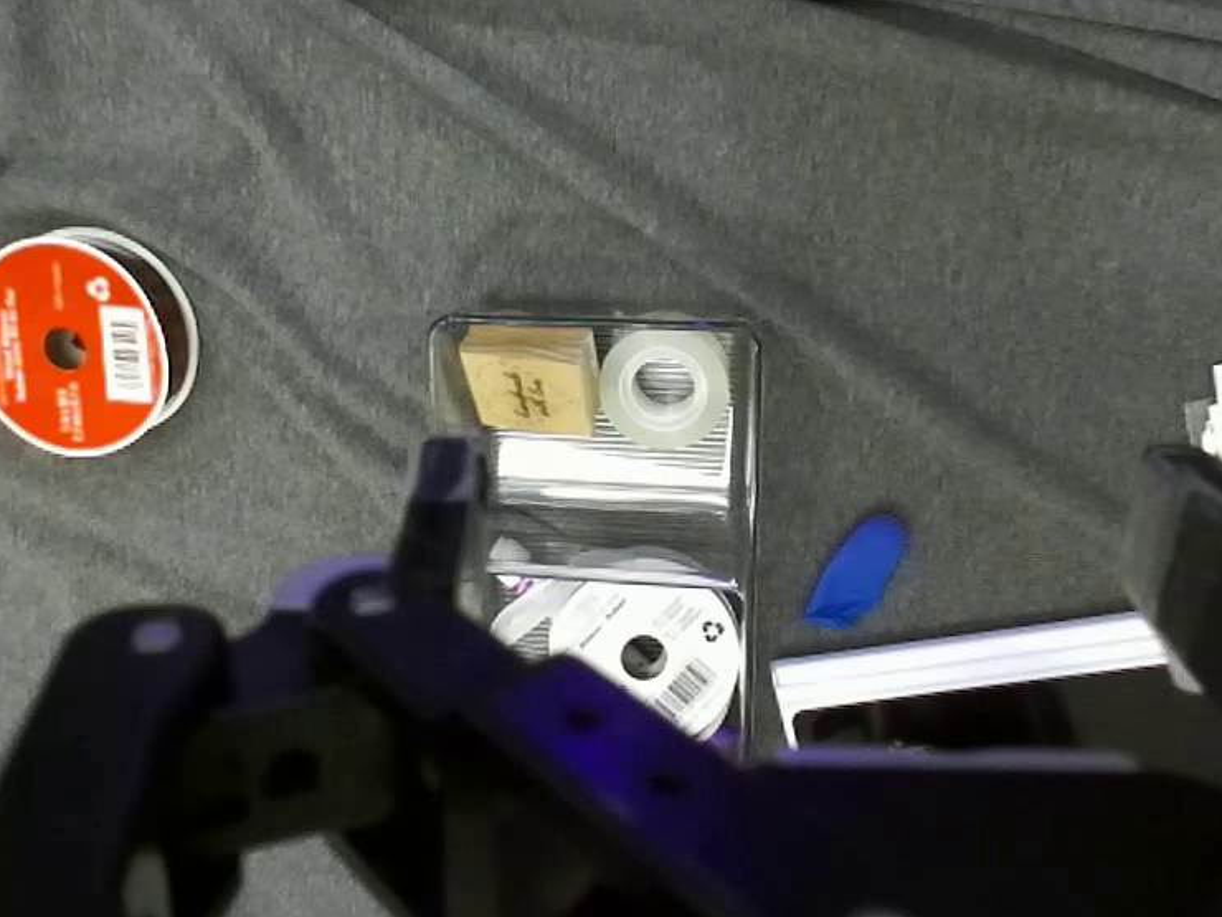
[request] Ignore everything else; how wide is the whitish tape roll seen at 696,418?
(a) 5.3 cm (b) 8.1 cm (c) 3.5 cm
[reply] a
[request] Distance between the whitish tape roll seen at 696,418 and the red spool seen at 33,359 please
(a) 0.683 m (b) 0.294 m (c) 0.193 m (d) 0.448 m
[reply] b
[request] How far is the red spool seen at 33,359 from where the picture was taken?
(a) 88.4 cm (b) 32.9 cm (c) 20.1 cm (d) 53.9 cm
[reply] d
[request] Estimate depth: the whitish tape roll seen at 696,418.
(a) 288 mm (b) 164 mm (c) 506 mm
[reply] c
